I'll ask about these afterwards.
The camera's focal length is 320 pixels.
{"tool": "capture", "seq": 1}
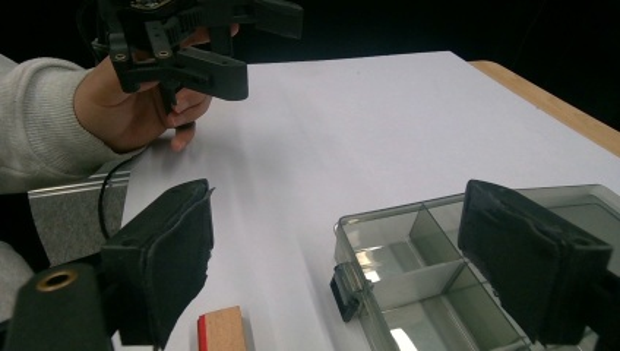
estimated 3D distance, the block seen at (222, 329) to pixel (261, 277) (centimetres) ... 5
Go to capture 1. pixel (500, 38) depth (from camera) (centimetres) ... 115
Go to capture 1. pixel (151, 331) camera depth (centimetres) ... 6
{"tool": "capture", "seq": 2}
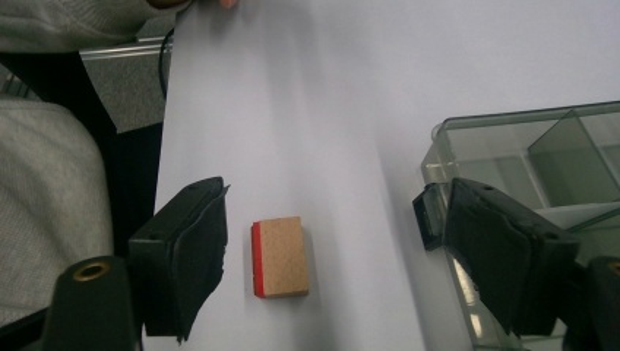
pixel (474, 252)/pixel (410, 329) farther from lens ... pixel (410, 329)
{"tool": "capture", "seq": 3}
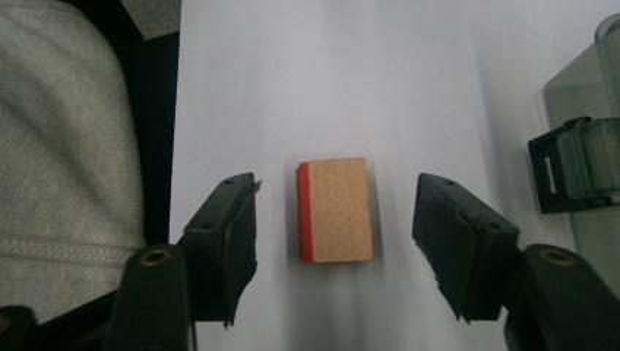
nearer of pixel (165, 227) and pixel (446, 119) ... pixel (446, 119)
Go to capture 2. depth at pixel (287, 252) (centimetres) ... 15
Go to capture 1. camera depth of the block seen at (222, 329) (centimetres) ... 18
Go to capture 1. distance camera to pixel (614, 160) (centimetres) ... 34
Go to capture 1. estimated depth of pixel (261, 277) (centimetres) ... 22
